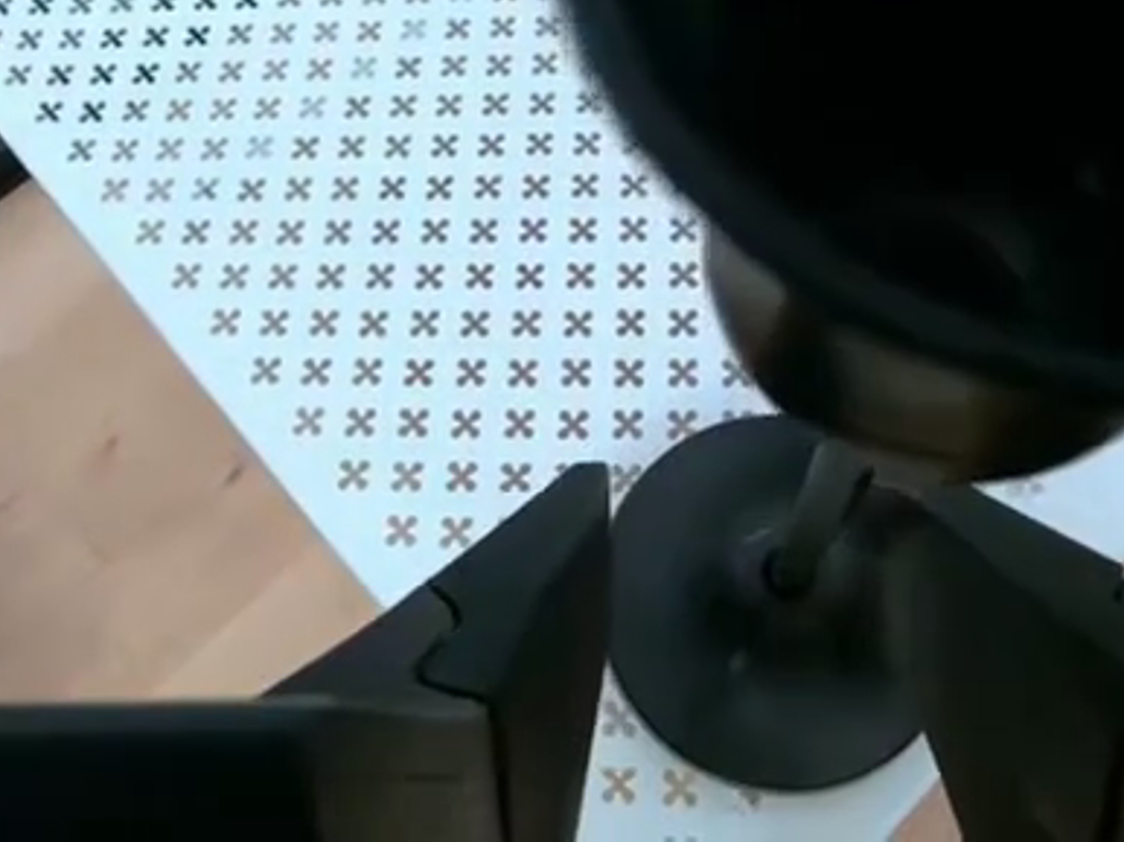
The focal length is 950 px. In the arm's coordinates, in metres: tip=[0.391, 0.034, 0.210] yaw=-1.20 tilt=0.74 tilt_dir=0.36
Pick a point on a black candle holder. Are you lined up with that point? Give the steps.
Black candle holder: pixel (770, 610)
Going straight down, the gripper lands at: (702, 573)
Offset right in the picture ≈ 0.011 m
Offset up in the picture ≈ -0.007 m
Picture right, in the arm's axes = (cos(yaw), sin(yaw)) = (cos(-1.20), sin(-1.20)) = (0.362, -0.932)
Picture up, in the arm's axes = (-sin(yaw), cos(yaw)) = (0.932, 0.362)
Move = offset right · picture right + offset up · picture up = 0.011 · (0.362, -0.932) + (-0.007) · (0.932, 0.362) = (-0.003, -0.013) m
Goal = tip + move = (0.391, 0.034) + (-0.003, -0.013) = (0.388, 0.021) m
Length of the move = √((-0.003)² + (-0.013)²) = 0.013 m
Lined up (within 0.02 m)? 0.013 < 0.02, so yes
